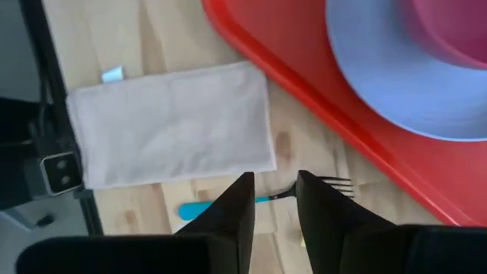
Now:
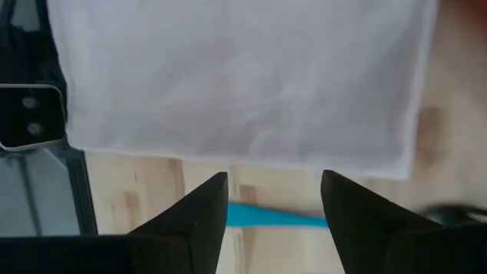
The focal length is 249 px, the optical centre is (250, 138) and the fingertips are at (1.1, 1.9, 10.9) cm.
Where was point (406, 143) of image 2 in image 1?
[271, 151]
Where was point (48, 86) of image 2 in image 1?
[71, 152]
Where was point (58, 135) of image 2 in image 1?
[78, 183]
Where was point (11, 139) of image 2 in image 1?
[54, 188]
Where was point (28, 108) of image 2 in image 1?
[61, 168]
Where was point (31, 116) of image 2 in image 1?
[62, 173]
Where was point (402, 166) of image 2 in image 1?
[272, 163]
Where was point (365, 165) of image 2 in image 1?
[255, 165]
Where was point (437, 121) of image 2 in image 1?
[288, 138]
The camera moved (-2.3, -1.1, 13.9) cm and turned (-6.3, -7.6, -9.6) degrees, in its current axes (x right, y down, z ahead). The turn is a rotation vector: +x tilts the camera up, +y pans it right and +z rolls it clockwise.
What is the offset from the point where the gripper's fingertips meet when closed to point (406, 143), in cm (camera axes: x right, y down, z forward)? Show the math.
Same point in image 1: (271, 151)
Lens distortion: small
With the camera's turn undone = (271, 151) rotated by (6.3, 7.6, 9.6) degrees = (304, 130)
Parallax in x = 304 - 406 = -102 px
Pixels from centre = 304 - 250 = 54 px
Depth = (focal length * move right - pixels from centre * move ahead) / parallax = (249 * (-2.3) - 54 * 13.9) / (-102) = (-572.7 - 750.6) / (-102) = -1323.3 / (-102) = 13.0 cm
Right of the camera = (x - centre x) * depth / focal length = (406 - 250) * 13.0 / 249 = 8.1 cm
Down from the camera = (y - centre y) * depth / focal length = (143 - 138) * 13.0 / 249 = 0.3 cm
From the fingertips = (right, down, depth) - fingertips = (8.1, 0.3, 13.0) - (1.1, 1.9, 10.9) = (7.0, -1.6, 2.1) cm
Between the fingers? no
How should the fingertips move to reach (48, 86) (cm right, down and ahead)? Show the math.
Same point in image 1: (71, 152)
Lens distortion: small
With the camera's turn undone = (71, 152) rotated by (6.3, 7.6, 9.6) degrees = (118, 99)
Parallax in x = 118 - 48 = 70 px
Pixels from centre = 118 - 250 = -132 px
Depth = (focal length * move right - pixels from centre * move ahead) / parallax = (249 * (-2.3) - (-132) * 13.9) / 70 = (-572.7 - (-1834.8)) / 70 = 1262.1 / 70 = 18.0 cm
Right of the camera ≈ -14.9 cm
Down from the camera ≈ -3.8 cm
From the fingertips = (right, down, depth) - fingertips = (-14.9, -3.8, 18.0) - (1.1, 1.9, 10.9) = (-16.0, -5.7, 7.1) cm
Between the fingers? no
